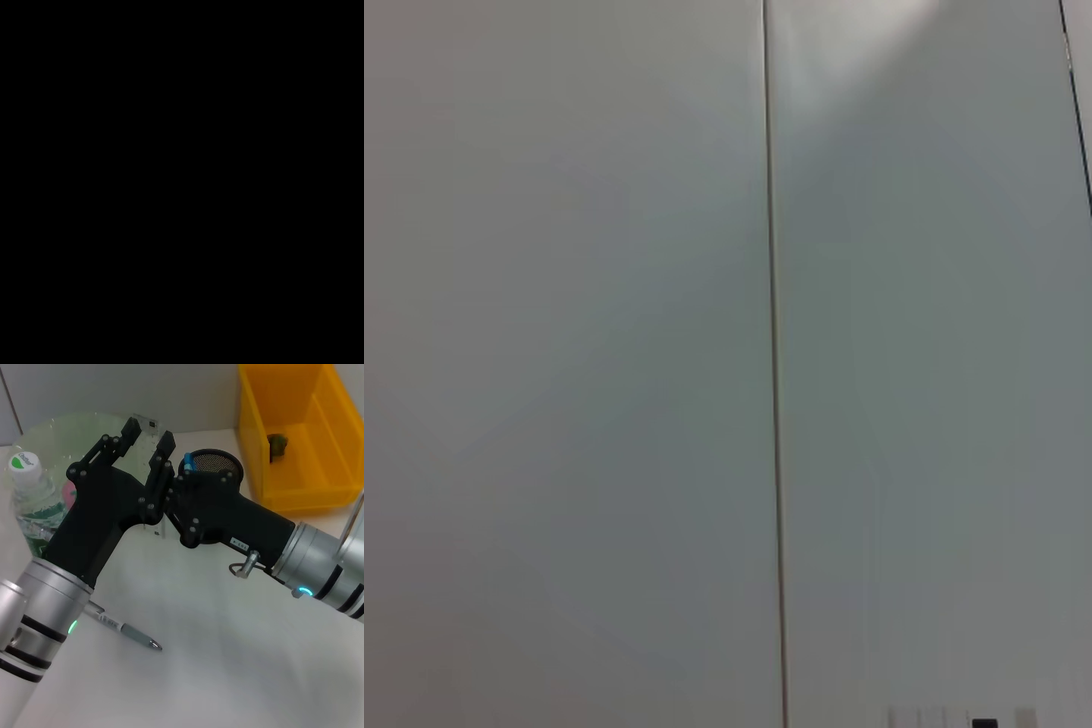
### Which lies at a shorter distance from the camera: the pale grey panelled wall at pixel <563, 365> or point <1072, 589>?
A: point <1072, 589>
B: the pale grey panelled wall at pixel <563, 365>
B

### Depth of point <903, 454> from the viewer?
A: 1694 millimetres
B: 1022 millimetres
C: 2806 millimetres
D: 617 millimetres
D

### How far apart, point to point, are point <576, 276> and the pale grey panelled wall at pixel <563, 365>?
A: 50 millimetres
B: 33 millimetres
A

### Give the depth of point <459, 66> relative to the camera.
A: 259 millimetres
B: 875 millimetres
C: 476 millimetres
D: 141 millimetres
C

